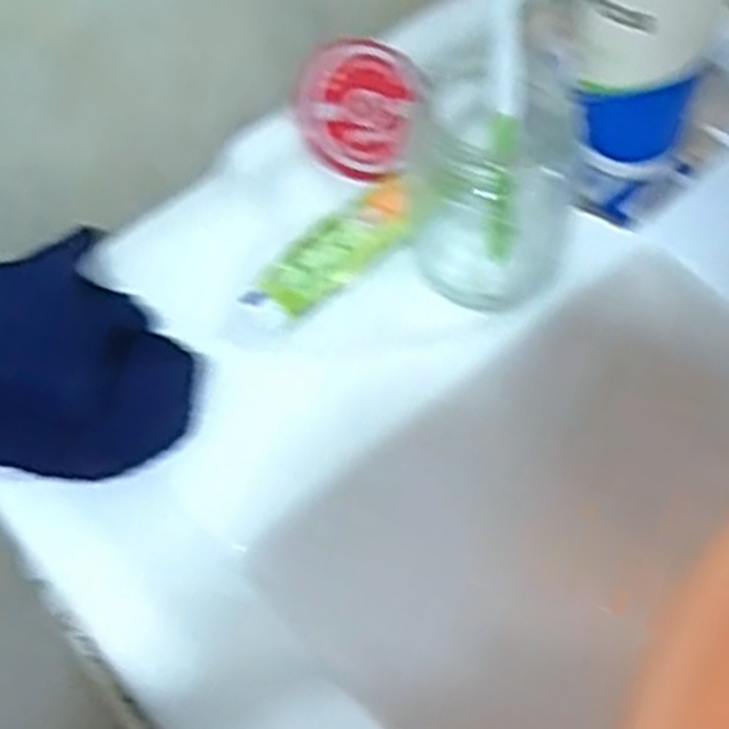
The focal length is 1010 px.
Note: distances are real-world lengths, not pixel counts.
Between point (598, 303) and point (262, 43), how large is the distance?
0.224 metres

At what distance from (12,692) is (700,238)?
57.6 cm

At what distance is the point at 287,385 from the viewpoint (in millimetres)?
510

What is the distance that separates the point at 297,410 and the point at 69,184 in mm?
168

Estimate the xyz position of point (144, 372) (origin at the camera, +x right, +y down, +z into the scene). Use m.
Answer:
(-0.102, 0.006, 0.499)

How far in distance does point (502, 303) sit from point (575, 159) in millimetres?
101

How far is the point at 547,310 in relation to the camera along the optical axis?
0.522 m

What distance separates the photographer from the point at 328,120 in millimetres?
558

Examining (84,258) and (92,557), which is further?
(84,258)

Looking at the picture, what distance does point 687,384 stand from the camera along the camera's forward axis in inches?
20.24

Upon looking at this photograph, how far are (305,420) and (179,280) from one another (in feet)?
0.326

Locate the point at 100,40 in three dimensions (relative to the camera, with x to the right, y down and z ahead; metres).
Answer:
(-0.122, -0.151, 0.525)

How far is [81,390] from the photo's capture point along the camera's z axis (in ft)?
1.615

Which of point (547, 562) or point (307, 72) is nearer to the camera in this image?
point (547, 562)

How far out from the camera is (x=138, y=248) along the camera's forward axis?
1.783ft

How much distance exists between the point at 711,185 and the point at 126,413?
335 mm

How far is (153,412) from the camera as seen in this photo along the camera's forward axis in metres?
0.500

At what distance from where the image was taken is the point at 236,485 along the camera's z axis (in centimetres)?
48.8

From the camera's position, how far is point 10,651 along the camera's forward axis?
2.424 ft

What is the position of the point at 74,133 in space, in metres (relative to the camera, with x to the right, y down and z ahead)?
(-0.140, -0.111, 0.543)
